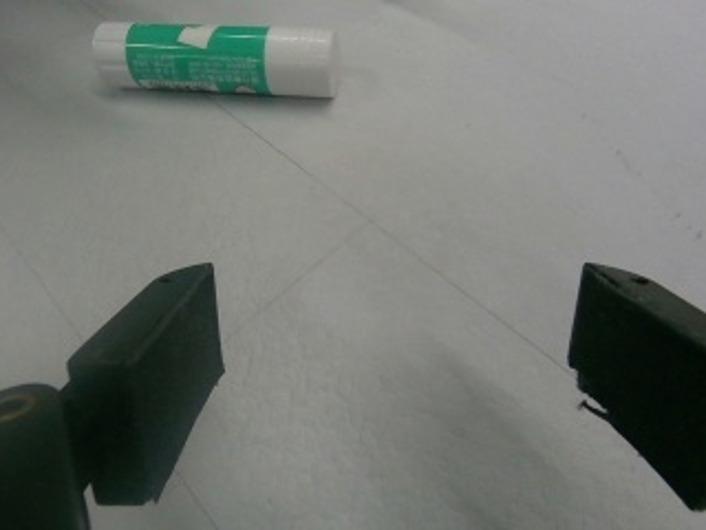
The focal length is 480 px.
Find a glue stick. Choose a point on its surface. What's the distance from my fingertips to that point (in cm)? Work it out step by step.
Where the fingertips would meet: pixel (390, 292), depth ≈ 11.2 cm
Glue stick: pixel (228, 60), depth ≈ 18.5 cm
Forward = object depth - fingertip depth = 18.5 - 11.2 = 7.3 cm
Right of the fingertips ≈ -5.7 cm
Down from the fingertips ≈ -8.5 cm
Total distance = √(forward² + right² + down²) = √(7.3² + (-5.7)² + (-8.5)²) = 12.6 cm
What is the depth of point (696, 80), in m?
0.200
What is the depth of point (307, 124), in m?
0.192
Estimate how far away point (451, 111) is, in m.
0.194
